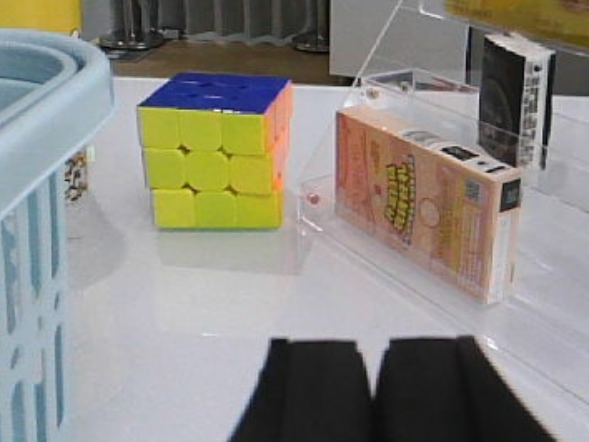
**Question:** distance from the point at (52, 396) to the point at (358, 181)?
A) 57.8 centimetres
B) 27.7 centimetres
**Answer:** B

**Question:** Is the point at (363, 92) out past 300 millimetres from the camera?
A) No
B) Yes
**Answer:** B

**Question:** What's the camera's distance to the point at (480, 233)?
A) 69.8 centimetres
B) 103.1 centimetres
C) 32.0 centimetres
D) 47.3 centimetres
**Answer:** D

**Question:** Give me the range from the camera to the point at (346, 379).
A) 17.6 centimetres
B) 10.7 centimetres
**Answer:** B

